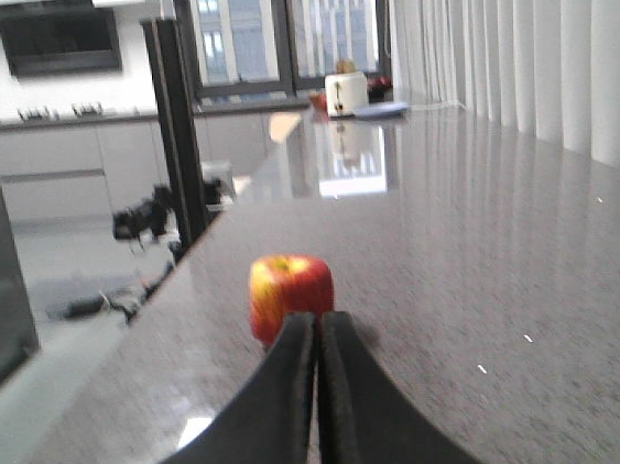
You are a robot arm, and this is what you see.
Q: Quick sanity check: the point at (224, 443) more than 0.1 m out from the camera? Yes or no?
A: No
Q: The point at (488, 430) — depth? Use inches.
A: 12.3 in
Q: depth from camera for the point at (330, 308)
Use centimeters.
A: 41.2 cm
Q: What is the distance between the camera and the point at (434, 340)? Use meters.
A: 0.417 m
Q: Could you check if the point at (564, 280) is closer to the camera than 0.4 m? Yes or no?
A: No
